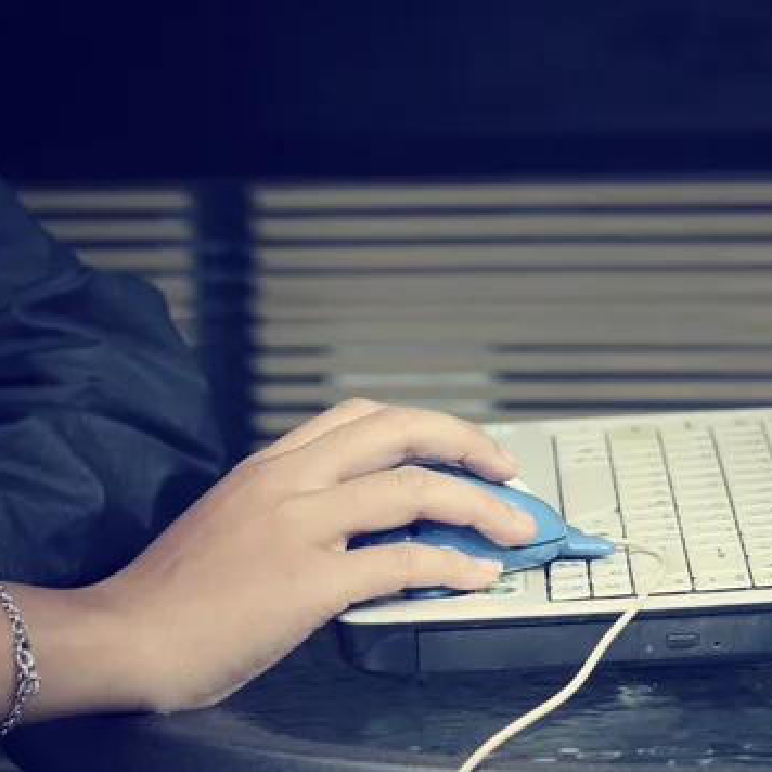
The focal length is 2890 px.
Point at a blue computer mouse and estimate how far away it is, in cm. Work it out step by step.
Pixel: (486, 549)
Opposite edges: (352, 538), (614, 545)
Apparent span = sqrt((614 - 352)**2 + (545 - 538)**2) = 262 px
True span ~ 8.6 cm
Depth = focal length * true span / apparent span = 2890 * 8.6 / 262 = 94.9 cm
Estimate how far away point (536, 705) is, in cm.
91.3
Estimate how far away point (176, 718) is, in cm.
91.3
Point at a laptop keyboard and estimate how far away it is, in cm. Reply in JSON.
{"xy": [727, 508], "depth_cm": 99.9}
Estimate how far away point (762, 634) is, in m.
0.920
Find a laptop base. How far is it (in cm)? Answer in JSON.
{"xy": [723, 632], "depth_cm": 92.0}
